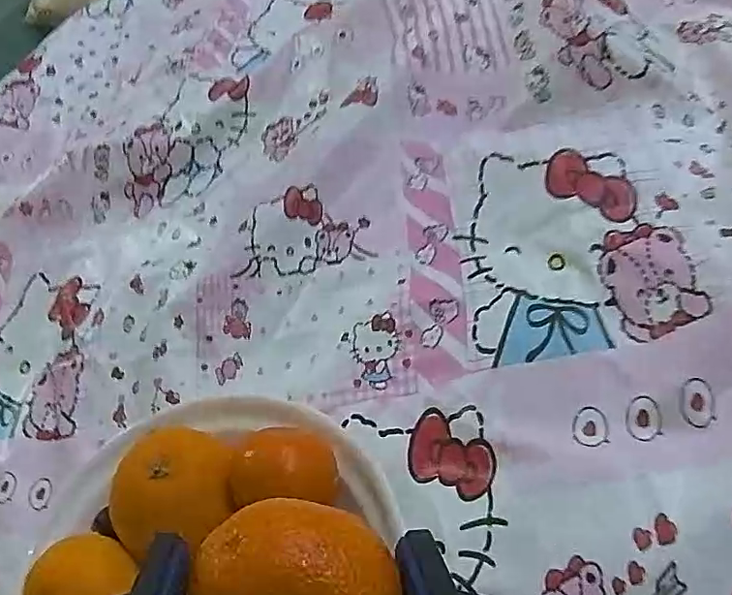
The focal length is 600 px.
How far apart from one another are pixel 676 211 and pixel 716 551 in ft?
0.51

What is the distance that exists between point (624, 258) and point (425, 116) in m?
0.16

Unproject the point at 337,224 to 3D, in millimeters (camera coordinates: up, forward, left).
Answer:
(42, 340, 16)

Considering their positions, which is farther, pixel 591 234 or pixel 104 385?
pixel 104 385

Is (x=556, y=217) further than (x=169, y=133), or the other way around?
(x=169, y=133)

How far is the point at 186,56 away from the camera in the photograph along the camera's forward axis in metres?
0.47

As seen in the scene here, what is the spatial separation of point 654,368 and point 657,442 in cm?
3.2

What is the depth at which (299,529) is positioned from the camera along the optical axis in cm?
10.0

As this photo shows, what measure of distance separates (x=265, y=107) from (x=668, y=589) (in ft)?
1.29

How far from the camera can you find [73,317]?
0.35 meters

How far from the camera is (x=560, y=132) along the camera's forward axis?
1.055 ft

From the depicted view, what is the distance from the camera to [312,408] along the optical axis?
0.26 m

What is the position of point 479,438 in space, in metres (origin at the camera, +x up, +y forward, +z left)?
(-0.055, 0.232, -0.046)

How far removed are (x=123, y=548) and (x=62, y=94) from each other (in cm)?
46.9

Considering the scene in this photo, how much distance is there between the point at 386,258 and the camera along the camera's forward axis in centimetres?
31.6

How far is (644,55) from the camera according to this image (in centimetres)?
31.7

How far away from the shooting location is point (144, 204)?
1.364 feet

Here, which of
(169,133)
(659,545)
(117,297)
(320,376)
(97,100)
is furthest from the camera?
(97,100)

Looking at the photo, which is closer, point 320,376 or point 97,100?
point 320,376

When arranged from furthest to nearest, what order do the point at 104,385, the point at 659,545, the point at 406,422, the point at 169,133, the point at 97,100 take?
the point at 97,100 → the point at 169,133 → the point at 104,385 → the point at 406,422 → the point at 659,545

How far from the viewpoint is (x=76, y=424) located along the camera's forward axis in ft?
0.99

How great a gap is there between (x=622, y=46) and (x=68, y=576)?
402 millimetres

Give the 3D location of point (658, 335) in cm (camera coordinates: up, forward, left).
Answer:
(-1.1, 22.6, -12.1)
